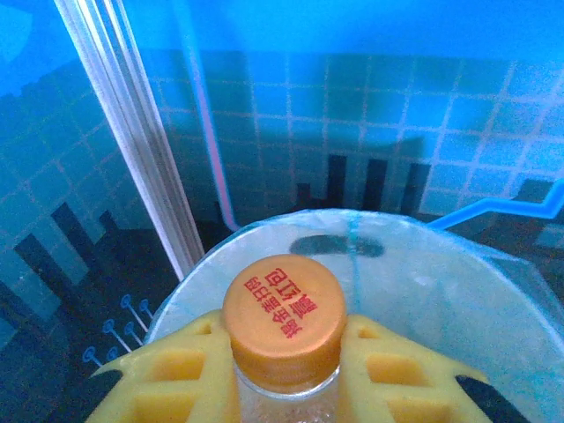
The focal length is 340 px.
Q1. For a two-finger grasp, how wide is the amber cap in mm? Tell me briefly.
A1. I'd estimate 27 millimeters.

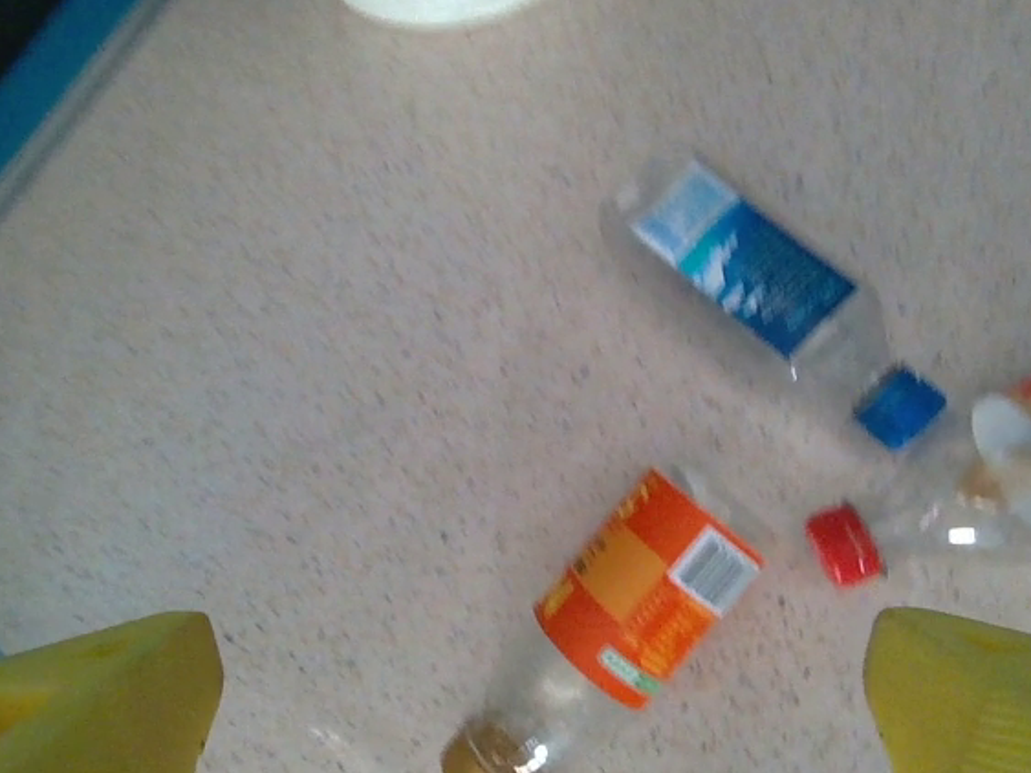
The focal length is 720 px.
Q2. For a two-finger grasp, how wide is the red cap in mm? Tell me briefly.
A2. I'd estimate 21 millimeters.

